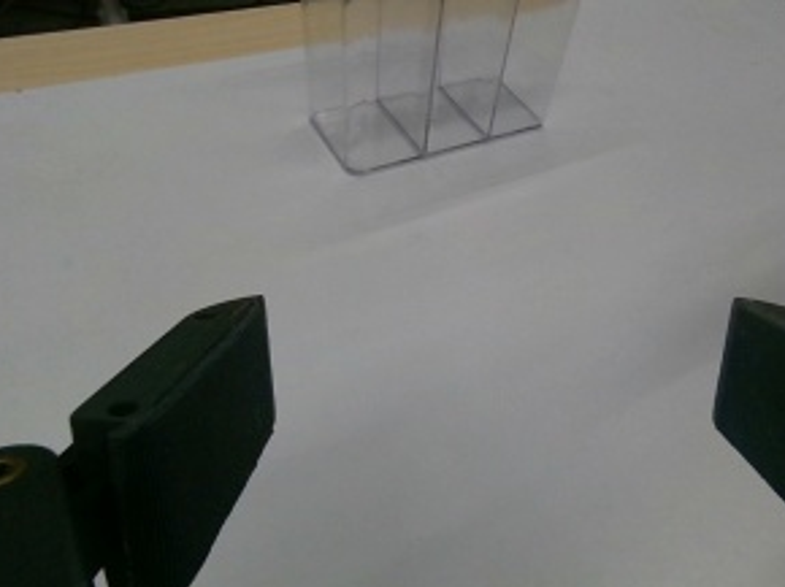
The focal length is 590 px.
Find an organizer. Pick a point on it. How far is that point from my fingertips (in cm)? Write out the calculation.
Where the fingertips would meet: pixel (509, 335), depth ≈ 11.2 cm
Organizer: pixel (431, 71), depth ≈ 27.8 cm
Ahead = object depth - fingertip depth = 27.8 - 11.2 = 16.6 cm
Right of the fingertips ≈ -2.2 cm
Down from the fingertips ≈ -12.2 cm
Total distance = sqrt(ahead^2 + right^2 + down^2) = sqrt(16.6^2 + (-2.2)^2 + (-12.2)^2) = 20.7 cm
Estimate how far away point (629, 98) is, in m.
0.383
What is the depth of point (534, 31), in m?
0.292
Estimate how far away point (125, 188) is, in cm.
27.5
